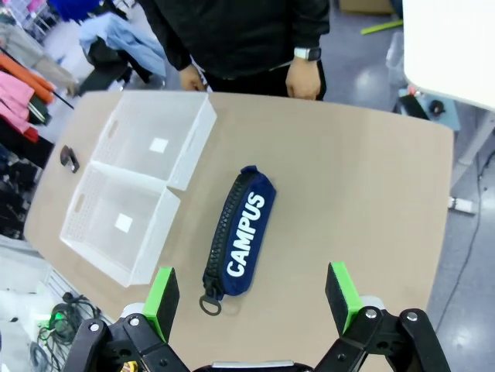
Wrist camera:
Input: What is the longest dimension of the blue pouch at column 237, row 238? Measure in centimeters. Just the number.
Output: 25.1
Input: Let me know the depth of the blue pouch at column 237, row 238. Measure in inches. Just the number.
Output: 18.7
